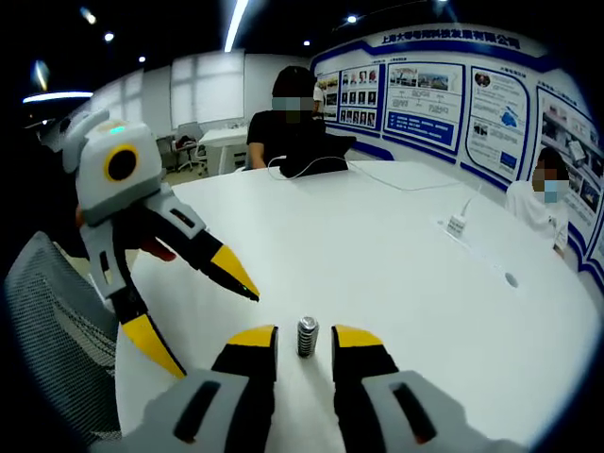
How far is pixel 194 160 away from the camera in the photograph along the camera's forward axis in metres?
3.457

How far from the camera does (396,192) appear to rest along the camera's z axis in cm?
50.1

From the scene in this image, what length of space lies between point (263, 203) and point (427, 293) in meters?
0.344

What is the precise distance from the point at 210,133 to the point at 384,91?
98.07 inches

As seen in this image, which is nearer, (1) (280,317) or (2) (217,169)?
(1) (280,317)

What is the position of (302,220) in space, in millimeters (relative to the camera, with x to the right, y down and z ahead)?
(-5, -23, 358)

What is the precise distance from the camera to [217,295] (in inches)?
8.26

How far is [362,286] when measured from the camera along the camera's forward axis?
23.1cm

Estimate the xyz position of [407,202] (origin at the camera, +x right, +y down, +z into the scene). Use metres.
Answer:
(0.256, -0.077, 0.451)

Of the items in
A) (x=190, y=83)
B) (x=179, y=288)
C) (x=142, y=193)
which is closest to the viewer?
(x=142, y=193)

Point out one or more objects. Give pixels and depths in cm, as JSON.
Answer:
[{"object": "pin", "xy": [307, 334], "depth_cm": 12.9}]

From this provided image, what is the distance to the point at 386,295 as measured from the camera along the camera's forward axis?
21.8 centimetres

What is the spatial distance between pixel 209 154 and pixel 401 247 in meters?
2.778

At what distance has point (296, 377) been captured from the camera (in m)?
0.140

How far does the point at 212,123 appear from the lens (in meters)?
3.487

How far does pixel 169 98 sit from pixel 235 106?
5.073ft

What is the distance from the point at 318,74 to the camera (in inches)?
131.50

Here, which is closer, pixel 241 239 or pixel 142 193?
pixel 142 193
